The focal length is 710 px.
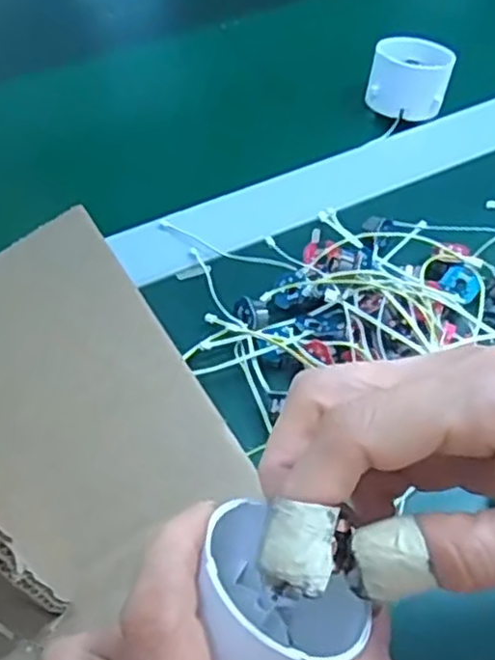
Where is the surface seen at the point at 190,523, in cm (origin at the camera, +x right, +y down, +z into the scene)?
(-1.5, 4.9, 18.0)

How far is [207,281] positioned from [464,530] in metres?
0.230

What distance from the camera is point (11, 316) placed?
0.988ft

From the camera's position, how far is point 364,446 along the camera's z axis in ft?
0.541

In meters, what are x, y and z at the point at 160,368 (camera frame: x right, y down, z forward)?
(-0.035, 0.015, 0.281)

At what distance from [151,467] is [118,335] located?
58 mm

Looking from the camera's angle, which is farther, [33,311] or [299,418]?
[33,311]

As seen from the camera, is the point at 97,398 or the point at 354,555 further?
the point at 97,398

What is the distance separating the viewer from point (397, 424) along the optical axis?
166 millimetres

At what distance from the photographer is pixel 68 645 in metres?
0.179

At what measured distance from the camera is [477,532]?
0.565ft

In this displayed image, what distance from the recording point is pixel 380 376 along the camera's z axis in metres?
0.191

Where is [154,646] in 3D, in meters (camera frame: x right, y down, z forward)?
(-0.020, 0.069, 0.154)

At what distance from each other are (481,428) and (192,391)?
133 mm

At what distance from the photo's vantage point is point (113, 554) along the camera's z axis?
0.252m

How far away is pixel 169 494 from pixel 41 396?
0.236ft

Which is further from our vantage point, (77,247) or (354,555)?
(77,247)

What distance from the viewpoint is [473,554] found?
170 mm

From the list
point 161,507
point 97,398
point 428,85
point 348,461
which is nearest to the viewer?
point 348,461

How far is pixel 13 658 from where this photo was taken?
239 mm

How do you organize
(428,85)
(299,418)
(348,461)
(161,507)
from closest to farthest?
(348,461)
(299,418)
(161,507)
(428,85)

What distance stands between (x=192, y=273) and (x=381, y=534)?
0.764 ft

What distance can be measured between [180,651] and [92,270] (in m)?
0.184
